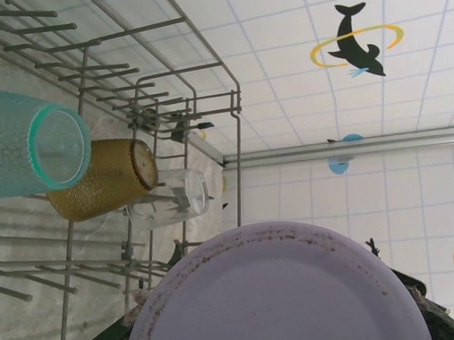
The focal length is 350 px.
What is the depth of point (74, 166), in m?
0.236
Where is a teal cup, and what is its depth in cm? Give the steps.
Pixel: (36, 149)
Endpoints: (41, 99), (41, 193)
Apparent size = 193 - 99 = 94 px
Physical size: about 5.8 cm
Distance from the camera = focal length * physical size / apparent size = 350 * 5.8 / 94 = 21.6 cm
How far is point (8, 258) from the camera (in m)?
0.323
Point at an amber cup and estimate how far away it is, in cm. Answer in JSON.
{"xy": [107, 181], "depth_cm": 30.4}
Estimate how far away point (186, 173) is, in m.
0.402
